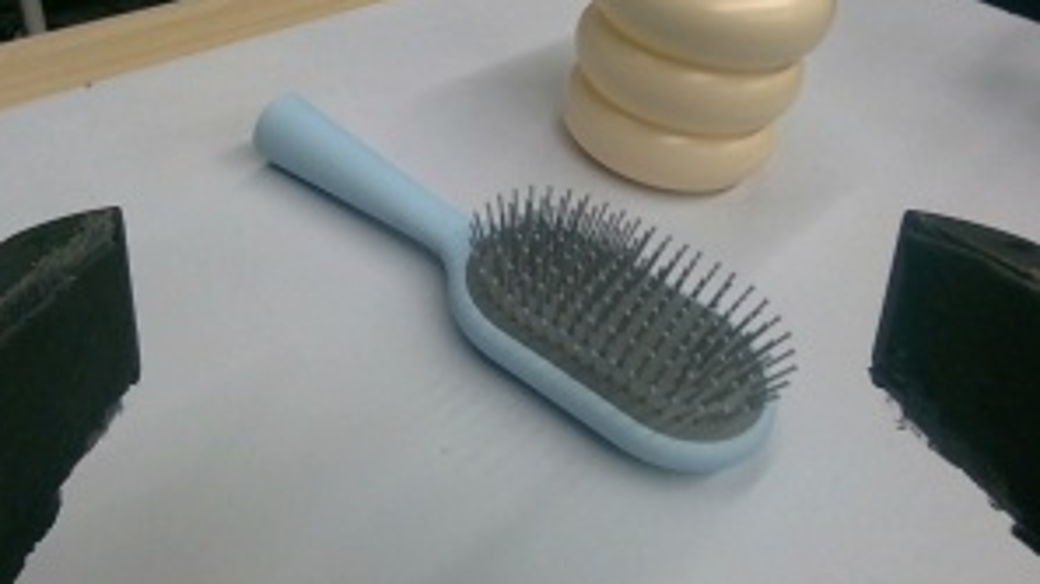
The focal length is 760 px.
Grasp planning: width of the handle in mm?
24
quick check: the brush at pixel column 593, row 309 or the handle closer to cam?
brush
